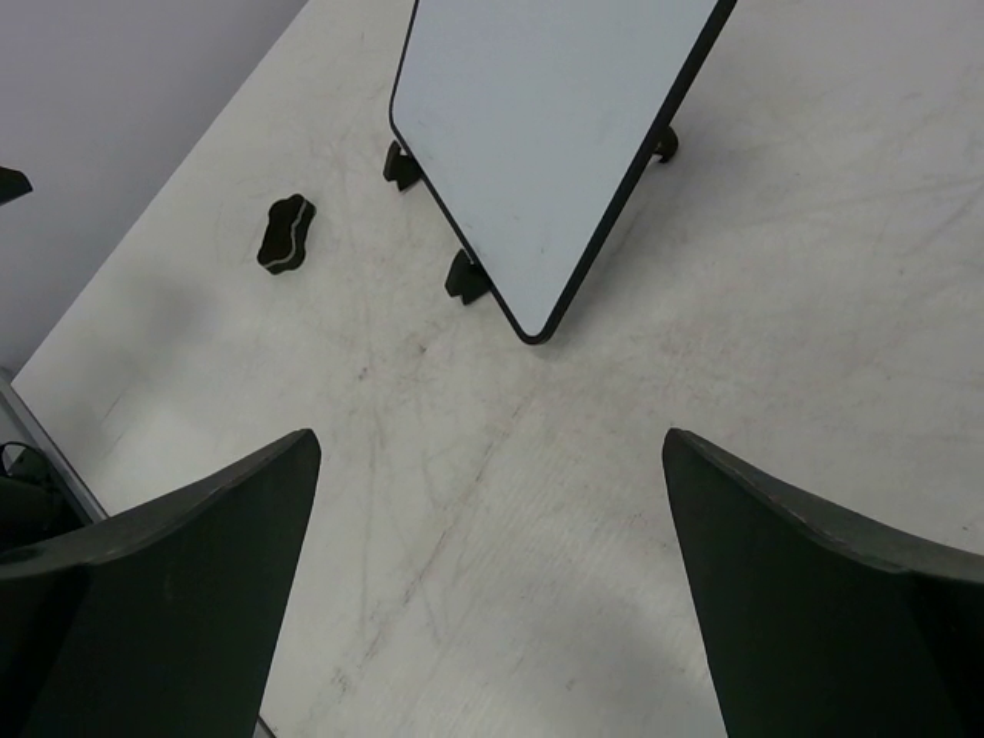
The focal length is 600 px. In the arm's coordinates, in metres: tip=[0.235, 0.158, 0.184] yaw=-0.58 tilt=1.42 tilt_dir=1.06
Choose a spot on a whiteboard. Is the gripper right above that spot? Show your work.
Whiteboard: at (531, 108)
Spot straight below the gripper: (647, 576)
Error right in the picture ≈ -0.014 m
Error up in the picture ≈ 0.240 m
Picture right, in the arm's axes = (cos(yaw), sin(yaw)) = (cos(-0.58), sin(-0.58)) = (0.836, -0.548)
Picture up, in the arm's axes = (-sin(yaw), cos(yaw)) = (0.548, 0.836)
Move = error right * picture right + error up * picture up = -0.014 * (0.836, -0.548) + 0.240 * (0.548, 0.836) = (0.120, 0.208) m
Target = tip + move = (0.235, 0.158) + (0.120, 0.208) = (0.355, 0.366) m
Distance to move = sqrt(0.120^2 + 0.208^2) = 0.240 m
Lined up (within 0.02 m)? 0.240 >= 0.02, so no
